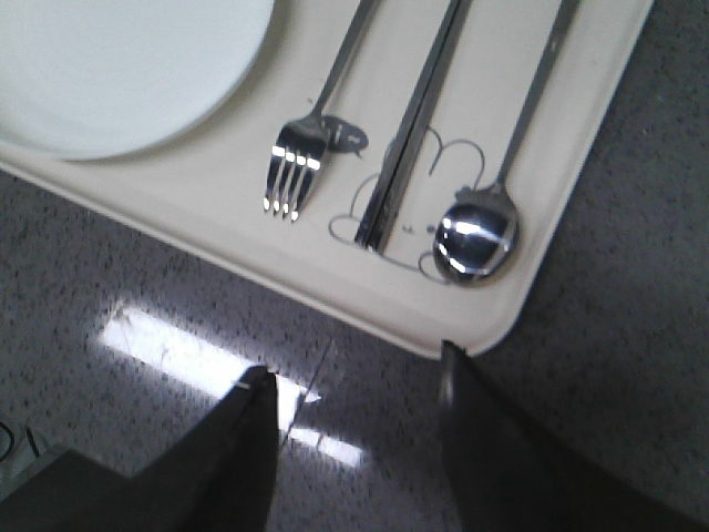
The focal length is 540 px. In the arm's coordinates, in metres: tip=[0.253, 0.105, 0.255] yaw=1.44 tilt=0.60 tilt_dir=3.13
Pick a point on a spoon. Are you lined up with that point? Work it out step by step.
Spoon: pixel (476, 237)
Spot straight below the gripper: (388, 392)
Gap right in the picture ~ 0.044 m
Gap up in the picture ~ 0.068 m
Picture right, in the arm's axes = (cos(yaw), sin(yaw)) = (cos(1.44), sin(1.44)) = (0.130, 0.991)
Picture up, in the arm's axes = (-sin(yaw), cos(yaw)) = (-0.991, 0.130)
Move = gap right * picture right + gap up * picture up = 0.044 * (0.130, 0.991) + 0.068 * (-0.991, 0.130) = (-0.062, 0.052) m
Goal = tip + move = (0.253, 0.105) + (-0.062, 0.052) = (0.191, 0.157) m
Length of the move = sqrt((-0.062)**2 + 0.052**2) = 0.081 m
Lined up (within 0.02 m)? 0.081 >= 0.02, so no
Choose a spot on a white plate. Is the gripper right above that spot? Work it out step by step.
White plate: pixel (104, 78)
Spot straight below the gripper: (388, 392)
Gap right in the picture ~ -0.140 m
Gap up in the picture ~ 0.162 m
Picture right, in the arm's axes = (cos(yaw), sin(yaw)) = (cos(1.44), sin(1.44)) = (0.130, 0.991)
Picture up, in the arm's axes = (-sin(yaw), cos(yaw)) = (-0.991, 0.130)
Move = gap right * picture right + gap up * picture up = -0.140 * (0.130, 0.991) + 0.162 * (-0.991, 0.130) = (-0.179, -0.118) m
Goal = tip + move = (0.253, 0.105) + (-0.179, -0.118) = (0.074, -0.013) m
Length of the move = sqrt((-0.179)**2 + (-0.118)**2) = 0.214 m
Lined up (within 0.02 m)? 0.214 >= 0.02, so no
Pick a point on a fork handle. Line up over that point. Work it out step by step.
Fork handle: pixel (360, 19)
Spot straight below the gripper: (388, 392)
Gap right in the picture ~ -0.007 m
Gap up in the picture ~ 0.188 m
Picture right, in the arm's axes = (cos(yaw), sin(yaw)) = (cos(1.44), sin(1.44)) = (0.130, 0.991)
Picture up, in the arm's axes = (-sin(yaw), cos(yaw)) = (-0.991, 0.130)
Move = gap right * picture right + gap up * picture up = -0.007 * (0.130, 0.991) + 0.188 * (-0.991, 0.130) = (-0.187, 0.018) m
Goal = tip + move = (0.253, 0.105) + (-0.187, 0.018) = (0.066, 0.123) m
Length of the move = sqrt((-0.187)**2 + 0.018**2) = 0.188 m
Already lined up (within 0.02 m)? 0.188 >= 0.02, so no
